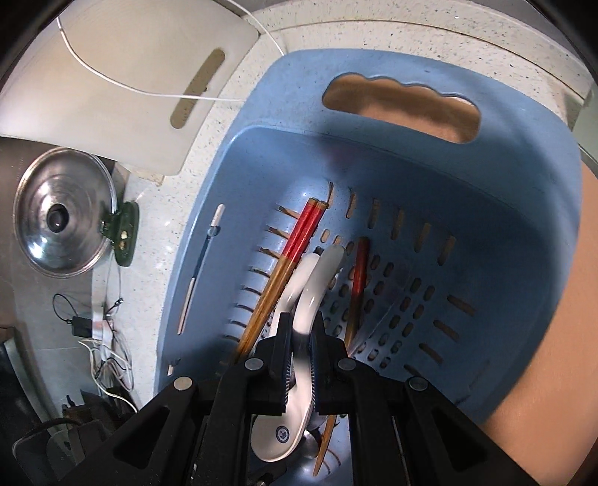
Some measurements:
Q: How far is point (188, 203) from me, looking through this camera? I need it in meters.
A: 0.249m
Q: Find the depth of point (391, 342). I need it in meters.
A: 0.129m
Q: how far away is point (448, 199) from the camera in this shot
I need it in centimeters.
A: 7.6cm
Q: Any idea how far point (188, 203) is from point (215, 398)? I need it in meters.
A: 0.245m
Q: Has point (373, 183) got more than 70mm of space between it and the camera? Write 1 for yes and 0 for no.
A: 1
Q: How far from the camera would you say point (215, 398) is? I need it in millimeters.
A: 57mm
